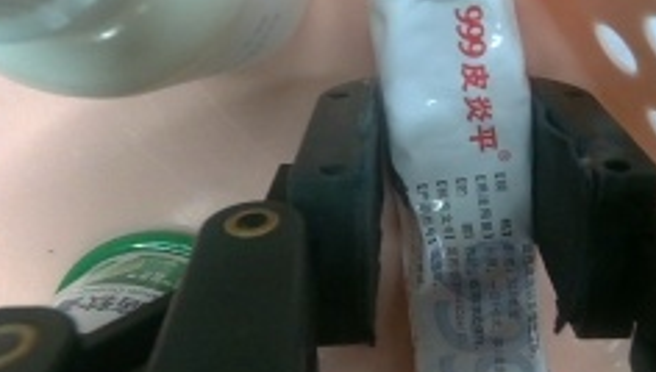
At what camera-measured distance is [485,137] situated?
0.268ft

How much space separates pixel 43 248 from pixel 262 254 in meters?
0.07

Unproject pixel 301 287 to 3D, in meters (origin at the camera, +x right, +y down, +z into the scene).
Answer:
(-0.002, 0.010, 0.062)

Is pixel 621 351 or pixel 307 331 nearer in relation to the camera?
pixel 307 331

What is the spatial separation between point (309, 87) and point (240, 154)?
17 millimetres

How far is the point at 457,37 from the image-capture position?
0.08 meters

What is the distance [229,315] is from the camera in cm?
5.9

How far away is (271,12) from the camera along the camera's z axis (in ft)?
0.23

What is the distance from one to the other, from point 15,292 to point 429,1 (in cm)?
9.2

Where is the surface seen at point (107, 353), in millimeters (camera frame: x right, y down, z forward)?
(-22, 17, 66)

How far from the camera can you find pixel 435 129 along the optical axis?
0.08m

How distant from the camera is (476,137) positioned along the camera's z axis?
0.08 metres

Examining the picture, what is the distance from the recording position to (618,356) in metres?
0.11

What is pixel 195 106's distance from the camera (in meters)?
0.11

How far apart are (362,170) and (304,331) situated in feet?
0.07

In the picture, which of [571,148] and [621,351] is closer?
[571,148]

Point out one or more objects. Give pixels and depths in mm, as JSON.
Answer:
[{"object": "white tube", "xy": [457, 115], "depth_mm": 81}]

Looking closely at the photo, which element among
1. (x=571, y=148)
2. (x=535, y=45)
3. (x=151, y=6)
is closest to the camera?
(x=151, y=6)
